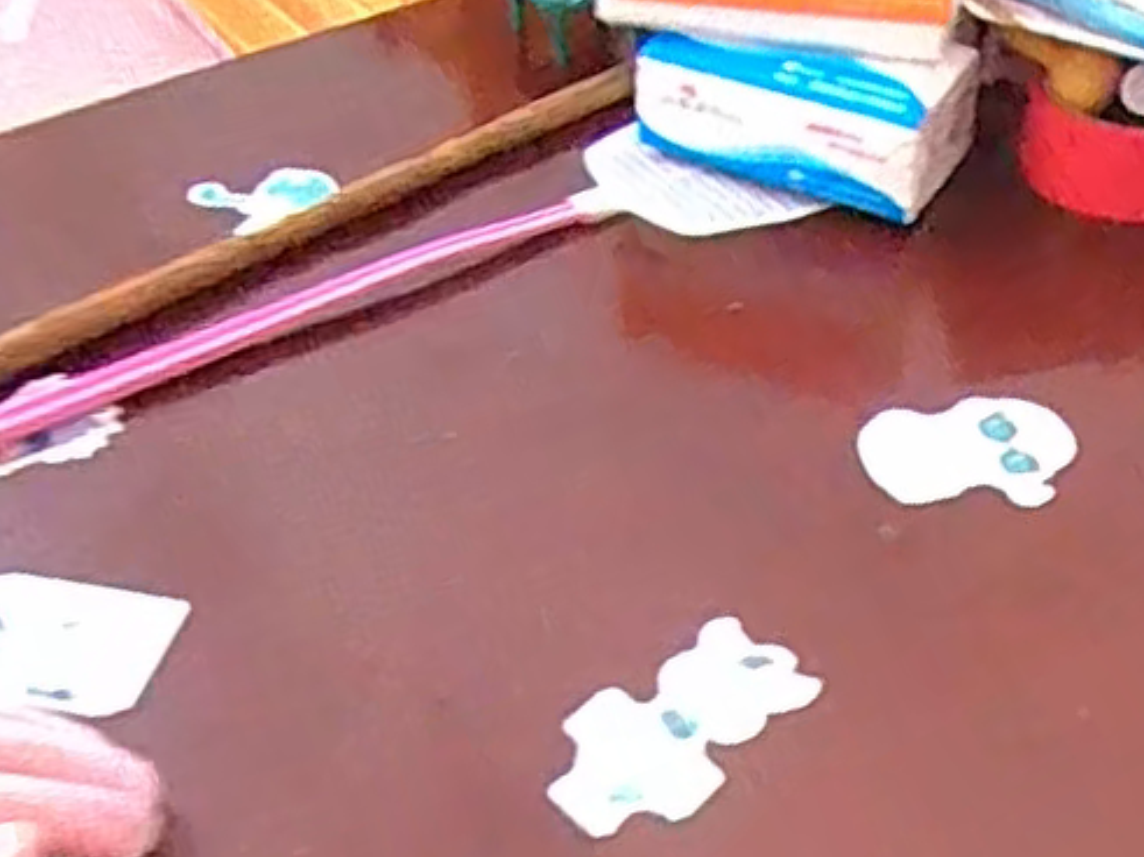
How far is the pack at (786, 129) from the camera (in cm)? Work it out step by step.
Opposite edges: (636, 122), (974, 135)
True span: about 16.2 cm
Apparent span = sqrt((974 - 636)^2 + (135 - 122)^2) = 338 px
Focal length: about 1350 px
Depth = focal length * true span / apparent span = 1350 * 16.2 / 338 = 64.7 cm
